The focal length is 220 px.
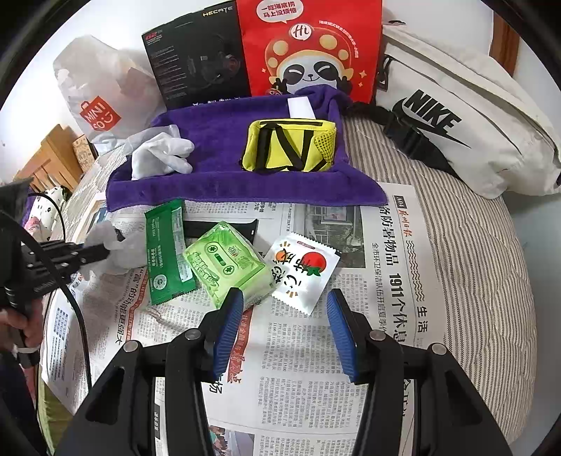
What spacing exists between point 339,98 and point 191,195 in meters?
0.274

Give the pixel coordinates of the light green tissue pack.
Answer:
(228, 263)

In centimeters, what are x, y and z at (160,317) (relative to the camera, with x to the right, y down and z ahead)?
(-12.2, 7.7, 17.6)

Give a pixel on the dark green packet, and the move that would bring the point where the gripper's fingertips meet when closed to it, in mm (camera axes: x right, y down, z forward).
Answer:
(168, 253), offset (-128, -21, 82)

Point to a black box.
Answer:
(196, 60)

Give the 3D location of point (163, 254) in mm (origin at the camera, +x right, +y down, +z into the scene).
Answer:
(-134, 18, 211)

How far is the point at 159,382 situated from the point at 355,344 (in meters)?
0.175

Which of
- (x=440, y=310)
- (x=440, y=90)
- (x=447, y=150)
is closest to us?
(x=440, y=310)

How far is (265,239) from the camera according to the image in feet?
0.708

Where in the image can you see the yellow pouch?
(291, 146)

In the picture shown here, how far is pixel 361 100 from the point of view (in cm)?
31.6

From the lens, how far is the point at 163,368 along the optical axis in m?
0.062

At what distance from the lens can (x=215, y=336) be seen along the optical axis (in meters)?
0.078

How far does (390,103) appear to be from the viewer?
281 millimetres

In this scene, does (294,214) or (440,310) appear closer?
(440,310)

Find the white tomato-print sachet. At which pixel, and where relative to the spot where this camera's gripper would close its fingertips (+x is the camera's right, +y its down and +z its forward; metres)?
[302, 272], offset (0.014, -0.007, 0.058)

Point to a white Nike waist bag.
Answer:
[456,119]

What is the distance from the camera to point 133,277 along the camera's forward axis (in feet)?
0.670

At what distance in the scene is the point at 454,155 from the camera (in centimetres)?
22.7

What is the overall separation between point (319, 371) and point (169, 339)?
134 millimetres

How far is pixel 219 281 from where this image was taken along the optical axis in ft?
0.537

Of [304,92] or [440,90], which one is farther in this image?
[304,92]

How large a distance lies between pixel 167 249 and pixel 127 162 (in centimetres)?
18.6
